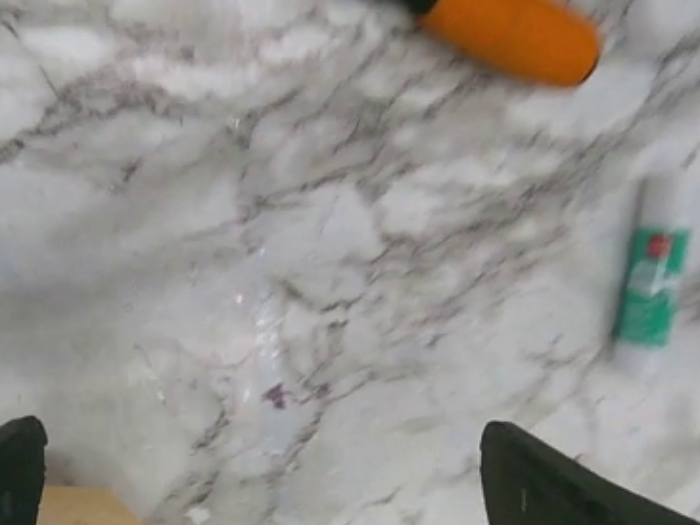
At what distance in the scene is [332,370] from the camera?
25.4 cm

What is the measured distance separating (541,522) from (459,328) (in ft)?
0.553

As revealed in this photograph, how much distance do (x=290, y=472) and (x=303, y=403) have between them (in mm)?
25

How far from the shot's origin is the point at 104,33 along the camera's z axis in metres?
0.203

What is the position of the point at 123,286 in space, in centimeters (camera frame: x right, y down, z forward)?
(-6.5, 0.7, 21.3)

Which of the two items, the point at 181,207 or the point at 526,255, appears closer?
the point at 181,207

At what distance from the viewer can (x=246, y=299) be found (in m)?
0.234

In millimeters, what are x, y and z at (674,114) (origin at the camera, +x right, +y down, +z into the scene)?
(133, -60, 326)

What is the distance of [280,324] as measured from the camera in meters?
0.242

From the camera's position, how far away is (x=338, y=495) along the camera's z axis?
262 millimetres

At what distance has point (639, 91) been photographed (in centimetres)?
31.3

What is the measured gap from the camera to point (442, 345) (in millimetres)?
278

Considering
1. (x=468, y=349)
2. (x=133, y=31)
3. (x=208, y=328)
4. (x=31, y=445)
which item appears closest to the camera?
(x=31, y=445)

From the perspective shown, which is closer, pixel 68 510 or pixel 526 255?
pixel 68 510

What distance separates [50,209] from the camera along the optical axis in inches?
7.90

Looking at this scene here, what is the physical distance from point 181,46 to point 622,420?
24.7 cm

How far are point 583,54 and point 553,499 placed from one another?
7.34 inches

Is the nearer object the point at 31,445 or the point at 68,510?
the point at 31,445

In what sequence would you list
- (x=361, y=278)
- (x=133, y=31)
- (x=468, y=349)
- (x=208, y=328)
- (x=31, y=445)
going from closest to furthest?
(x=31, y=445) → (x=133, y=31) → (x=208, y=328) → (x=361, y=278) → (x=468, y=349)

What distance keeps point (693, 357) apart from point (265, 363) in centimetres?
22.1

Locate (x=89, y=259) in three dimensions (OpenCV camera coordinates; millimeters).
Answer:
(-73, -1, 207)

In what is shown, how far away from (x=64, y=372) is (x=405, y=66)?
0.145 metres

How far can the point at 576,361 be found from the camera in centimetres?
31.7
